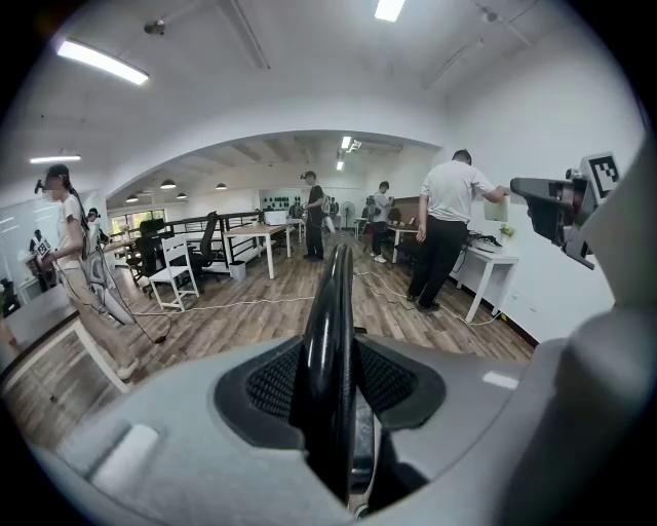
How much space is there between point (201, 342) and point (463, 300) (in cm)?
305.7

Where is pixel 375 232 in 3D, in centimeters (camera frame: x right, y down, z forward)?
(103.9, -59.5, 329.8)

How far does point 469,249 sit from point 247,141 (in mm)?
3323

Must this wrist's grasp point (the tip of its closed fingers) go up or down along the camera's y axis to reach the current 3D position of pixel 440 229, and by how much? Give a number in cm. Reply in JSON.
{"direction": "up", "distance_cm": 33.5}

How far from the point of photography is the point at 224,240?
2.15 metres

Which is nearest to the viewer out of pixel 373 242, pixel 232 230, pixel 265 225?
pixel 232 230

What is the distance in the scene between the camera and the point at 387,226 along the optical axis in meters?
3.16

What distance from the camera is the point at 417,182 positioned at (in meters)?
2.95

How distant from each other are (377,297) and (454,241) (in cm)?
109.8

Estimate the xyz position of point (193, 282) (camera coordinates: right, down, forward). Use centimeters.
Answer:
(-174.0, 29.0, 162.7)

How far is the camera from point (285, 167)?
527.9cm

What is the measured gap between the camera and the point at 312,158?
5345 mm

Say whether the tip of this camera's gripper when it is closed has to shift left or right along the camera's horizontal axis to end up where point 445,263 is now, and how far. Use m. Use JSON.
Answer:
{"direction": "right", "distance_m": 1.160}

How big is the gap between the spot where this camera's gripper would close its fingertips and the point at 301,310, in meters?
1.63

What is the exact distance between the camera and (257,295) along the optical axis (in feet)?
6.20

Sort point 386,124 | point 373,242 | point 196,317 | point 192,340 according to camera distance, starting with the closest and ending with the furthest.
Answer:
point 192,340, point 196,317, point 386,124, point 373,242

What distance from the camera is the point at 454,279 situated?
2.17 m

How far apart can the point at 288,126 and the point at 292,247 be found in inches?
116.97

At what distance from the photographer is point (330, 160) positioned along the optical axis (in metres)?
5.38

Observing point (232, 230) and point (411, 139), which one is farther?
point (232, 230)

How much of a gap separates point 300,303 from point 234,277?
1.28m

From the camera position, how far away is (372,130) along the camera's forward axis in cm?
175.6

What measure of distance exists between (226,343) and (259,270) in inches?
65.83

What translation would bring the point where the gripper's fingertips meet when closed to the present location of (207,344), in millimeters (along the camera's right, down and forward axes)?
(-1056, 691, 942)

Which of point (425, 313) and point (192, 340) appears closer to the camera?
point (192, 340)

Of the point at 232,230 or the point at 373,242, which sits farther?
the point at 373,242

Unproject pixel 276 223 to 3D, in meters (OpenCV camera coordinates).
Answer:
(-0.951, -0.674, 2.756)
